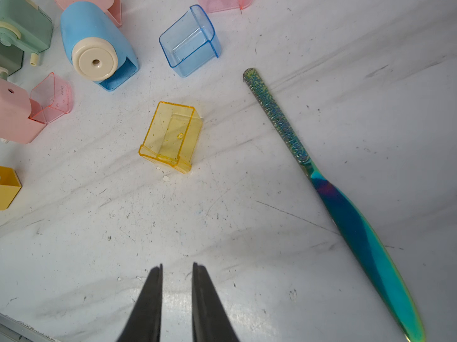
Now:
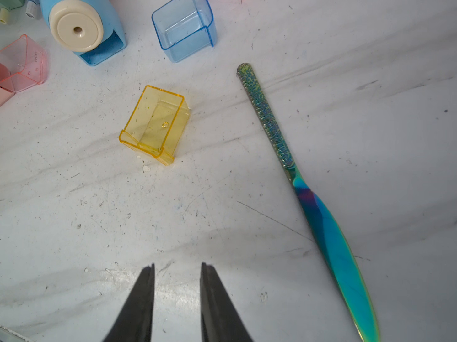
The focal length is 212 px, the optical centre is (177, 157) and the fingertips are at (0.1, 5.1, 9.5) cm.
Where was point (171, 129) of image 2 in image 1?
[185, 139]
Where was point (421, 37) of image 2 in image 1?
[429, 16]
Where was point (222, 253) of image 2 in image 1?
[245, 253]
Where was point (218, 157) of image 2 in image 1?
[233, 160]
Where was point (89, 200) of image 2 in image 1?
[117, 213]
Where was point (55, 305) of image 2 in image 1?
[93, 313]
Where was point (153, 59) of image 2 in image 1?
[164, 77]
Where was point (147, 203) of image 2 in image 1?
[169, 211]
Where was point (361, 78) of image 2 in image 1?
[370, 65]
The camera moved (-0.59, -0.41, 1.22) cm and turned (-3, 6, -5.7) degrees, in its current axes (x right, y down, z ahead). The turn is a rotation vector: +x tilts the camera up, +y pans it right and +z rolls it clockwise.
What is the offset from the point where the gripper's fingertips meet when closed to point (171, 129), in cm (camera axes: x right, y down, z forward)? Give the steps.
Match in image 1: (185, 139)
Lens distortion: small
With the camera's turn undone = (185, 139) rotated by (3, -6, 5.7) degrees = (165, 128)
Parallax in x = 165 - 171 = -6 px, too small to triangulate
Estimated depth: about 19.1 cm
Right of the camera = (x - centre x) * depth / focal length = (171 - 177) * 19.1 / 212 = -0.5 cm
Down from the camera = (y - centre y) * depth / focal length = (129 - 157) * 19.1 / 212 = -2.5 cm
Offset = (right, down, depth) - fingertips = (-0.5, -2.5, 19.1) - (0.1, 5.1, 9.5) = (-0.6, -7.6, 9.6) cm
Would closing now pinch that exact spot? no
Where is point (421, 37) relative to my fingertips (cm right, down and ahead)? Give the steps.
Match in image 1: (429, 16)
Lens distortion: small, but non-square pixels can throw off triangulation
Estimated depth: about 17.4 cm
Right of the camera: about 20.2 cm
Down from the camera: about -9.2 cm
Offset = (right, down, depth) - fingertips = (20.2, -9.2, 17.4) - (0.1, 5.1, 9.5) = (20.1, -14.3, 7.9) cm
Would closing now pinch that exact spot? no
